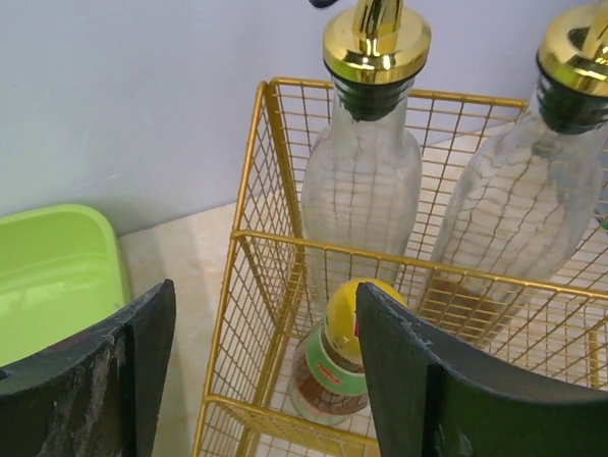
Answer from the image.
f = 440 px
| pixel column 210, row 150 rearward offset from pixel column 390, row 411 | 12.2 in |
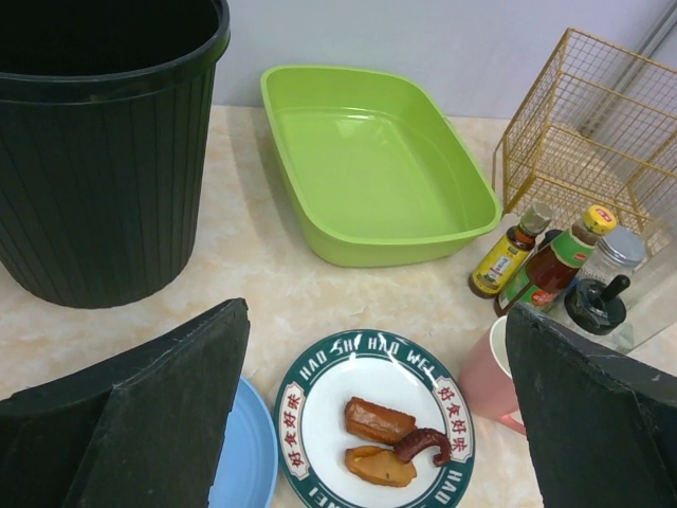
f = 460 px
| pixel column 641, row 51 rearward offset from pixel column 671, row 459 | 30.9 in |
